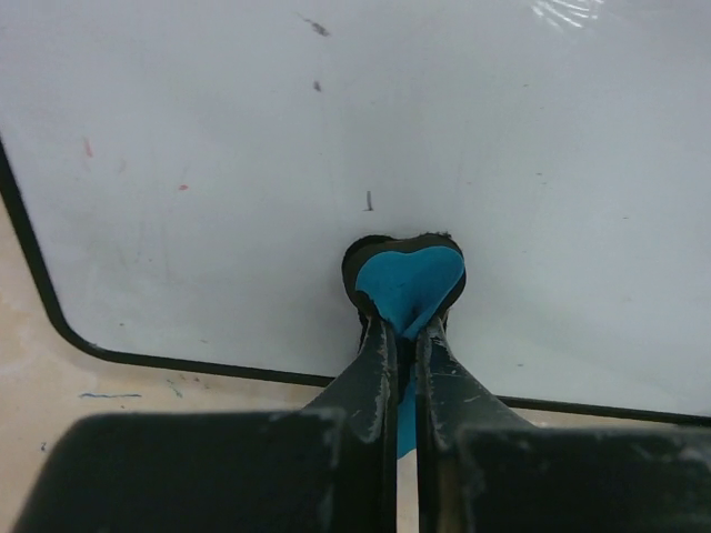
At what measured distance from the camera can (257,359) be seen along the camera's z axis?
206 millimetres

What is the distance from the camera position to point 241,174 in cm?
16.1

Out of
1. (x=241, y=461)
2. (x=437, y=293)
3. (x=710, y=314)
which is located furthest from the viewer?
(x=710, y=314)

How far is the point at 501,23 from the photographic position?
13.0 centimetres

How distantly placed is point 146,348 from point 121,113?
0.098 meters

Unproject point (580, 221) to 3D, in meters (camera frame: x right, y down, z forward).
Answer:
(0.078, -0.016, 0.158)

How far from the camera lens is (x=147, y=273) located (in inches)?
7.34

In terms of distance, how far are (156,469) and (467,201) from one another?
14.1 centimetres

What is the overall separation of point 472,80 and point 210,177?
8.8 cm

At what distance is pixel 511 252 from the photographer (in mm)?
168

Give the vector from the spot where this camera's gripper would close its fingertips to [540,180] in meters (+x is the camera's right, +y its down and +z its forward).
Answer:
(0.044, -0.048, 0.004)

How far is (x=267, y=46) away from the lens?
0.138m

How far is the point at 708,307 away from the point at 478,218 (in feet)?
0.331

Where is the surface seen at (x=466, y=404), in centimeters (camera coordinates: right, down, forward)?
(1.9, 2.3, 7.9)

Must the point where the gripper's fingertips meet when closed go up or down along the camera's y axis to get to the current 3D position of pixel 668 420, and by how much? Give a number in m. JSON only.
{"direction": "down", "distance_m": 0.052}

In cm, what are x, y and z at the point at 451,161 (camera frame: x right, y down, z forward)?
(3.1, -3.4, 15.2)

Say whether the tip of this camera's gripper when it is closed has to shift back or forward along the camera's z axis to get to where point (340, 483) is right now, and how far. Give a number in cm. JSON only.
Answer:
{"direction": "back", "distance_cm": 11.3}

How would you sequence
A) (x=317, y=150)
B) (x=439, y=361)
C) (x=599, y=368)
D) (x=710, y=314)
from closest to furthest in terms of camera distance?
(x=439, y=361)
(x=317, y=150)
(x=710, y=314)
(x=599, y=368)

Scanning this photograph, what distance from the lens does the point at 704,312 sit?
0.568 feet

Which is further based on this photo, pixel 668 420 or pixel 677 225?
pixel 668 420

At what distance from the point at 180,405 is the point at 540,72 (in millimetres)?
190

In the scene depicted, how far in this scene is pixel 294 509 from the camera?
0.099ft

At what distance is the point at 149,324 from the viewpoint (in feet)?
0.657

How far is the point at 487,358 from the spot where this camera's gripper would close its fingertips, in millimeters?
64

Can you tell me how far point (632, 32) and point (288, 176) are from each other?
0.111 metres

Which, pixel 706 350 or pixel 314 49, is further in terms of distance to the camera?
pixel 706 350

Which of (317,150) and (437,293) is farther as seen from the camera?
(317,150)
